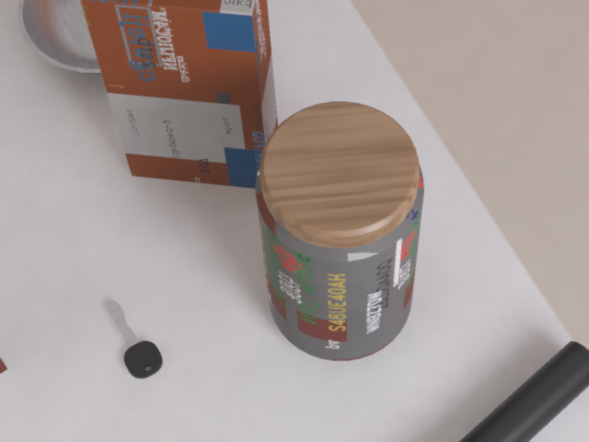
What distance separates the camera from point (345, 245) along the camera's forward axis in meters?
0.570

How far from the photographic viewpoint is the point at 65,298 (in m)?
0.716

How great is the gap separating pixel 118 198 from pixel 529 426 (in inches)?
11.11

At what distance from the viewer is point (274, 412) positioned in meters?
0.677

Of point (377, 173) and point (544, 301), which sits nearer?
point (377, 173)

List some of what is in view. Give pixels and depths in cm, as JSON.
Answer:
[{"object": "key", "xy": [136, 348], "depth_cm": 69.5}]

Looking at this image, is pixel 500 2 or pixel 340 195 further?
pixel 500 2

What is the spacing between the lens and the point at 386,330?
2.190ft

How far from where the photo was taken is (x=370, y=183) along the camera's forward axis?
0.574m

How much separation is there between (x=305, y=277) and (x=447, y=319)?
0.436 ft

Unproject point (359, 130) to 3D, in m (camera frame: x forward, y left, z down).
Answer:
(0.589, -0.031, -0.044)

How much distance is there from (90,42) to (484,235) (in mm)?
287

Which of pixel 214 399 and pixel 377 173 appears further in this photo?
pixel 214 399

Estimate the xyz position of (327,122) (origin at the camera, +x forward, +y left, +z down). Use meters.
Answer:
(0.592, -0.016, -0.048)

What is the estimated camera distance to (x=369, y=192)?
0.572m

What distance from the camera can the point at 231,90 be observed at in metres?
0.658

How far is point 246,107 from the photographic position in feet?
2.198

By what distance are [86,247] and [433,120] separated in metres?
1.078
